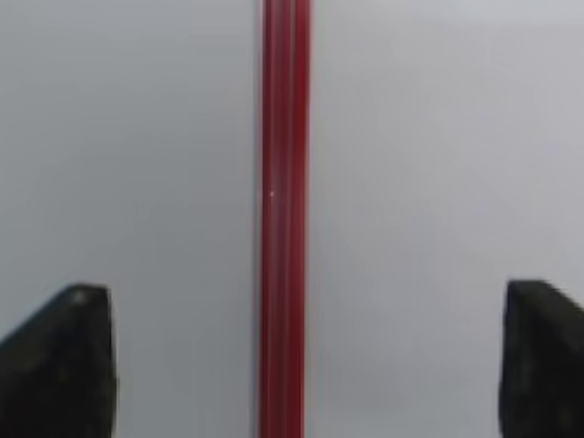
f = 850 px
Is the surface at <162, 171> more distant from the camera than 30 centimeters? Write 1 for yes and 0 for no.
0
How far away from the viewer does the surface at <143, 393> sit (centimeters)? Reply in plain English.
21.3 centimeters from the camera.
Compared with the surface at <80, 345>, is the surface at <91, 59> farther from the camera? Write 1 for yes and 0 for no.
1
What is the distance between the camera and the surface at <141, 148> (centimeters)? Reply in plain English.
It's about 19.2 centimeters away.
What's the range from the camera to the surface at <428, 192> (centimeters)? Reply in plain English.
Looks like 19.6 centimeters.
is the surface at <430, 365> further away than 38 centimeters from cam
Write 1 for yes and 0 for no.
0
